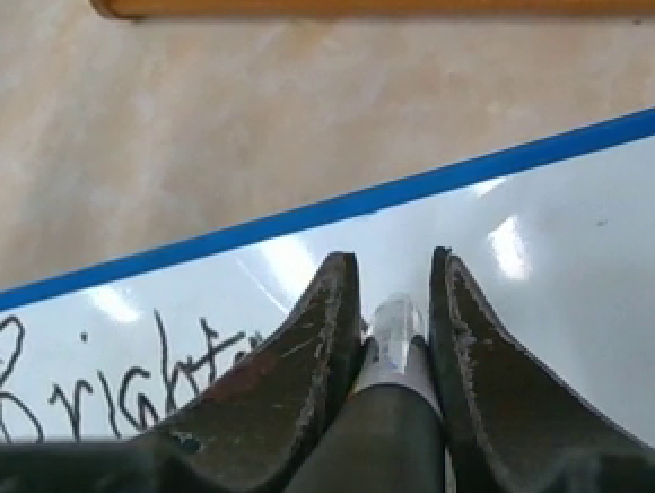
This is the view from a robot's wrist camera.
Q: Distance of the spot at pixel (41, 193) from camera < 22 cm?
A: No.
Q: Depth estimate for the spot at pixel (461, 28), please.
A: About 41.2 cm from the camera.
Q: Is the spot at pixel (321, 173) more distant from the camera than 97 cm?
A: No.
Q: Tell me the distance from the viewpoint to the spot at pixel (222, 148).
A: Roughly 46.6 cm from the viewpoint.
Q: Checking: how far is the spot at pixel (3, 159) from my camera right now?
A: Maybe 55.9 cm.
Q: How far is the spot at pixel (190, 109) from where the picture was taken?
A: Looks like 48.9 cm.
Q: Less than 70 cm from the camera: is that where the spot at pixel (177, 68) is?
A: Yes.
